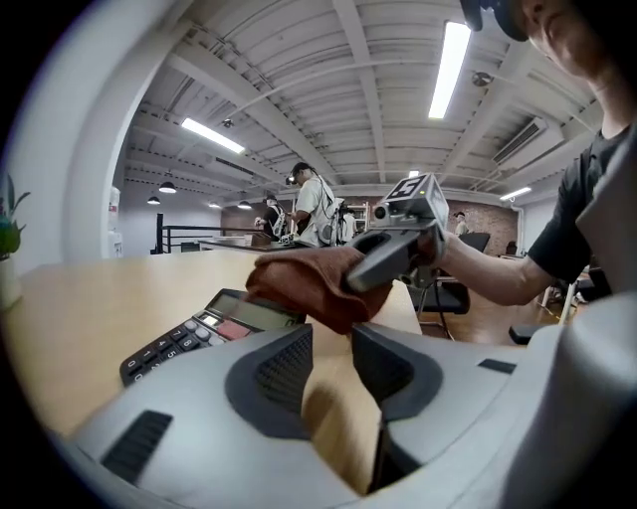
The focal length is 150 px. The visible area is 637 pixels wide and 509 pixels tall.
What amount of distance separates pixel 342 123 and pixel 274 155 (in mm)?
1999

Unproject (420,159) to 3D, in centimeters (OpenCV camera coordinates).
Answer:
(224.0, -224.9, 307.6)

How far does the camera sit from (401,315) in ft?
0.730

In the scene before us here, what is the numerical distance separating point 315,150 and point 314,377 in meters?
4.022

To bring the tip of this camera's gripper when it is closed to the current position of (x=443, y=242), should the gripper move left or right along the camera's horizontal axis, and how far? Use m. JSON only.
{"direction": "right", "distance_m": 0.137}

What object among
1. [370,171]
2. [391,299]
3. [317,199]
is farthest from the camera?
[370,171]

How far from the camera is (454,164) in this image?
257.8cm

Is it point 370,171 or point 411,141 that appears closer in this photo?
point 411,141

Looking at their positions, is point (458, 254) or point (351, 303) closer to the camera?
point (351, 303)

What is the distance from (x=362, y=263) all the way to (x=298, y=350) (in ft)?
0.314

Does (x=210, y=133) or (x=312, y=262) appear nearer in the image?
(x=312, y=262)

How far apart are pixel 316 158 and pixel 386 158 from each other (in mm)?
1772

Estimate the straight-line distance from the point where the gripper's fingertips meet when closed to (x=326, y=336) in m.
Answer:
0.081

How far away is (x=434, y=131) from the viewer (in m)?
2.034

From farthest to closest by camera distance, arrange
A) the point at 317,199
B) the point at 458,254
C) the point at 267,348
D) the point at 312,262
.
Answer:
1. the point at 317,199
2. the point at 458,254
3. the point at 312,262
4. the point at 267,348

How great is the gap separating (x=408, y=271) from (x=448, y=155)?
420.5 centimetres

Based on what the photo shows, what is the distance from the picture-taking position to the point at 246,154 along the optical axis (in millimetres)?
3274

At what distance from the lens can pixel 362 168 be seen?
400.8 centimetres

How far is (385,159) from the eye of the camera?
3376mm

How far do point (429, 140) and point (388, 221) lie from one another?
11.869ft

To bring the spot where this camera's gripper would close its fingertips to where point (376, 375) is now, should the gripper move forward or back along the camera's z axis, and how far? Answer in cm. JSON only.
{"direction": "back", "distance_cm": 2.8}

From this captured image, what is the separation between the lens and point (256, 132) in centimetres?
244.5

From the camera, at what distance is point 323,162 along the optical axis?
12.220ft

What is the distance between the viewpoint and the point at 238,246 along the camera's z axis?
3.715 ft

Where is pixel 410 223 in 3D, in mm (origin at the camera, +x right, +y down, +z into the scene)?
(100, -33, 173)

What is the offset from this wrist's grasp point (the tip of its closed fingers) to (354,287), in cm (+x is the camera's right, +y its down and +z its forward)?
(1.5, -1.7, 2.7)

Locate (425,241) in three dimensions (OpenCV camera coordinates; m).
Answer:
(0.115, -0.010, 0.164)
